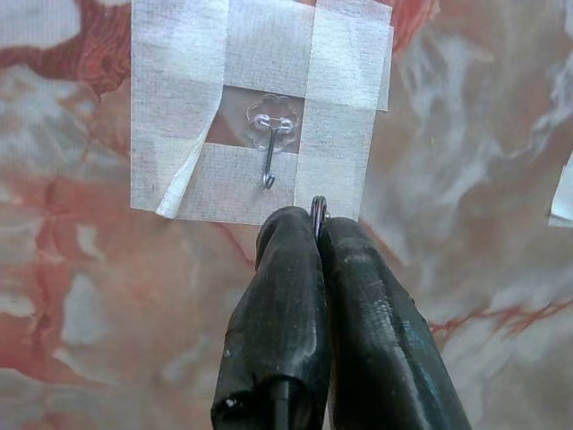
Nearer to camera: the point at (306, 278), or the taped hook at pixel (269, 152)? The point at (306, 278).
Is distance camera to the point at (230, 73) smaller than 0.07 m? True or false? False.
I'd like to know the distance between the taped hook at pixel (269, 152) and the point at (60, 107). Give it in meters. 0.078 m.
